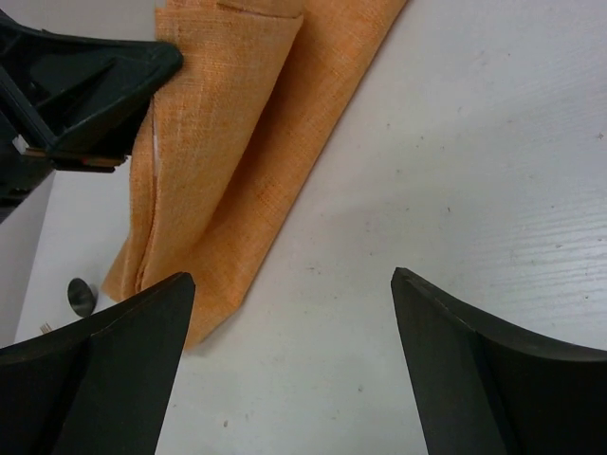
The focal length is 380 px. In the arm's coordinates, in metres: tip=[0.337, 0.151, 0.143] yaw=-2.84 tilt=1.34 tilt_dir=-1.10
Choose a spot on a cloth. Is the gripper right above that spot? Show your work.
Cloth: at (237, 130)
Spot straight below the gripper: (411, 319)
Offset right in the picture ≈ -0.067 m
Offset up in the picture ≈ 0.121 m
Picture right, in the arm's axes = (cos(yaw), sin(yaw)) = (cos(-2.84), sin(-2.84)) = (-0.955, -0.297)
Picture up, in the arm's axes = (-sin(yaw), cos(yaw)) = (0.297, -0.955)
Move = offset right × picture right + offset up × picture up = -0.067 × (-0.955, -0.297) + 0.121 × (0.297, -0.955) = (0.100, -0.096) m
Goal = tip + move = (0.337, 0.151) + (0.100, -0.096) = (0.437, 0.055) m
Distance to move = √(0.100² + (-0.096)²) = 0.139 m
Lined up (within 0.02 m)? 0.139 ≥ 0.02, so no
